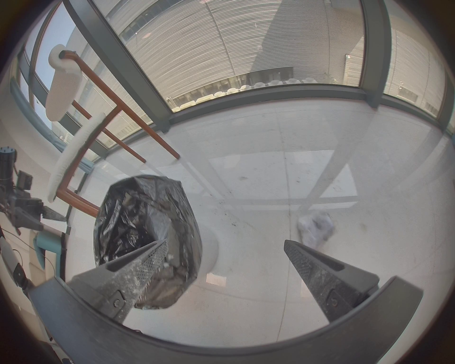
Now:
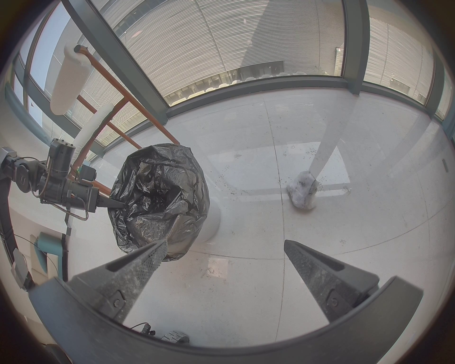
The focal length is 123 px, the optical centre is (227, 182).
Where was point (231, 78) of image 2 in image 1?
[240, 83]
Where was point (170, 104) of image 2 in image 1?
[174, 110]
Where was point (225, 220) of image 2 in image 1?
[223, 255]
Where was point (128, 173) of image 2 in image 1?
[112, 204]
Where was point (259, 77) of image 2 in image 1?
[268, 83]
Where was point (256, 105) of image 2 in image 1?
[267, 116]
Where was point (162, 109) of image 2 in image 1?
[165, 115]
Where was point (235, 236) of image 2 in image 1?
[234, 274]
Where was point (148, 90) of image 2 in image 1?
[150, 95]
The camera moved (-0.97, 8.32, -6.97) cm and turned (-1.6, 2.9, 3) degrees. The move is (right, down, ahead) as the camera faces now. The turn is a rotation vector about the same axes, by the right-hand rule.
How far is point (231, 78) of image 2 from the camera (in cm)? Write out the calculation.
In image 1: (240, 83)
Lens distortion: too large to triangulate
Depth by eye ≈ 63.4 cm
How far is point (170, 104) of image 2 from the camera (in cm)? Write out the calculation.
In image 1: (174, 110)
Lens distortion: too large to triangulate
Depth by eye ≈ 81.3 cm
